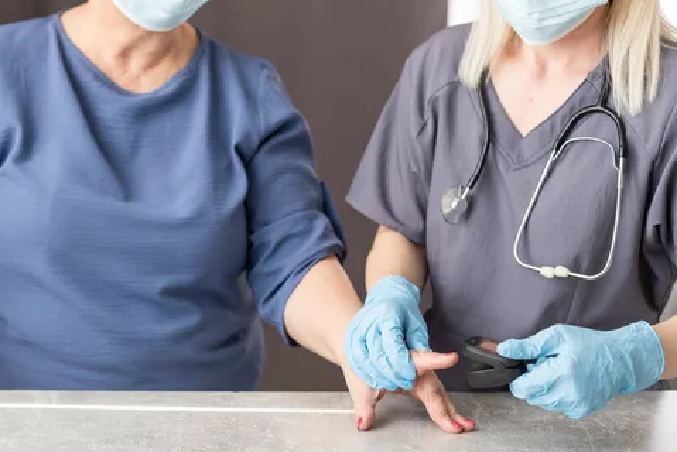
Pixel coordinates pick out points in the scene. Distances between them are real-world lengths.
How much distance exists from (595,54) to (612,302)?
0.36 metres

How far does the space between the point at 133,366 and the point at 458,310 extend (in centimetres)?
49

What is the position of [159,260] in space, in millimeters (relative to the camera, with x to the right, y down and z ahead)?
(-262, 50, 1520)

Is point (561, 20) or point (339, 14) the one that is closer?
point (561, 20)

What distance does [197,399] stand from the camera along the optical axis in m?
1.30

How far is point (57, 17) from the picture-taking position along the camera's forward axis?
5.30 ft

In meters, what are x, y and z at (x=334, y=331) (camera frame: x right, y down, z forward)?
(-0.01, 0.15, 1.44)

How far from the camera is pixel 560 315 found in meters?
1.50

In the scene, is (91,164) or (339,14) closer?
(91,164)

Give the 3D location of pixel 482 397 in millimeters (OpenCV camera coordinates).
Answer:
(187, 223, 1360)

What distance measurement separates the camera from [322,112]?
254cm

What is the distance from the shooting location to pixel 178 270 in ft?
5.02

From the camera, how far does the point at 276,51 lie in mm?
2497

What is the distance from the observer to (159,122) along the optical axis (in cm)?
156

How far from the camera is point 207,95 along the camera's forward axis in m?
1.58

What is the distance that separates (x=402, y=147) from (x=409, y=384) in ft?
1.60

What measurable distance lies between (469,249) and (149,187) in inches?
18.8

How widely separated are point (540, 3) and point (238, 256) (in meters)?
0.57

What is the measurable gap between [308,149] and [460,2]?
92cm

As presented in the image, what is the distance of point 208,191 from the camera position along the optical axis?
153 cm

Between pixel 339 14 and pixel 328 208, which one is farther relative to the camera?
pixel 339 14
